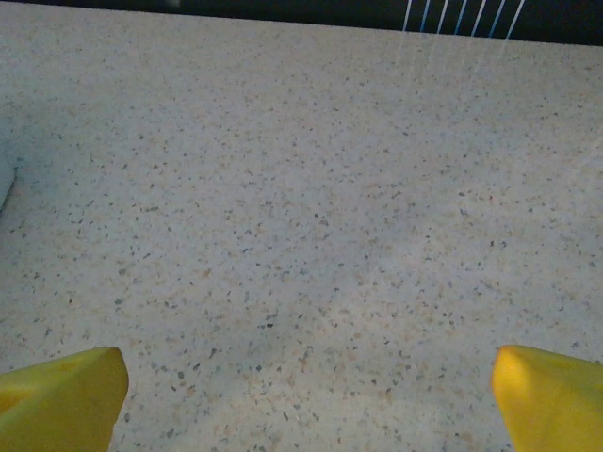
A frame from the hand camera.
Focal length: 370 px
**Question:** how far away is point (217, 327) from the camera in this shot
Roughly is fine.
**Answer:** 17 cm

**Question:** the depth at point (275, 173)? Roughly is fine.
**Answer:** 24 cm

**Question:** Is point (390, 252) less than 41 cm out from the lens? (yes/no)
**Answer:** yes

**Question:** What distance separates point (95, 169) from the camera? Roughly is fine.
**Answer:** 24 cm

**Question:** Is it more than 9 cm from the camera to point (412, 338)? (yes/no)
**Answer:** yes

